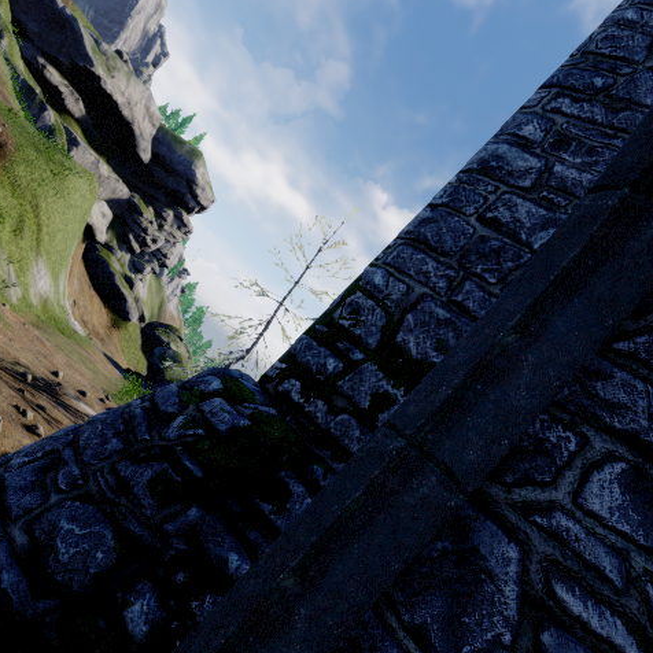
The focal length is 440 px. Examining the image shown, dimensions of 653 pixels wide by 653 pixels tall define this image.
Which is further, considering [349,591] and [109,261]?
[109,261]

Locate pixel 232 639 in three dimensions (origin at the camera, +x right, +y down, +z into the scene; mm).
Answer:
(-367, 1227, 1586)

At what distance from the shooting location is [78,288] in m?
33.6

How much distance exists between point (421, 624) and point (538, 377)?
3.62 ft

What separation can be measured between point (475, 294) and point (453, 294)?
234mm

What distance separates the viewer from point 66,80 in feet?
193

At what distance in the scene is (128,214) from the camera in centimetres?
7703

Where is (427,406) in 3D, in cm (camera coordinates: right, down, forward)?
(43, 35, 187)

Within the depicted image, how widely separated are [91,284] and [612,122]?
127 ft

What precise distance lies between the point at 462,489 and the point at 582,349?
0.78 metres

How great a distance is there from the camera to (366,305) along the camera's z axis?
5389 millimetres

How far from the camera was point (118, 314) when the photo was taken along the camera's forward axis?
38.4 metres

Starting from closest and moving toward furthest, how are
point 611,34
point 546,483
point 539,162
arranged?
point 546,483 → point 539,162 → point 611,34

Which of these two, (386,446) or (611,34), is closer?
(386,446)

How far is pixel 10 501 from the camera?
375 centimetres

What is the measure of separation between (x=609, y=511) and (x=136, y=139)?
266ft

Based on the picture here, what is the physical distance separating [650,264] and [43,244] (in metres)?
23.2

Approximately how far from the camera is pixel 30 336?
13123 mm

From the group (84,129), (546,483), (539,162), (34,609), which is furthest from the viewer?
(84,129)

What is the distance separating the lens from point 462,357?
1975 mm

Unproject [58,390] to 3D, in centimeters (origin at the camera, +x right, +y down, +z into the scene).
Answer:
(-641, 154, 1005)

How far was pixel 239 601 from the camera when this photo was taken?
5.60 ft

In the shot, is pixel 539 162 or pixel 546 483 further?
pixel 539 162
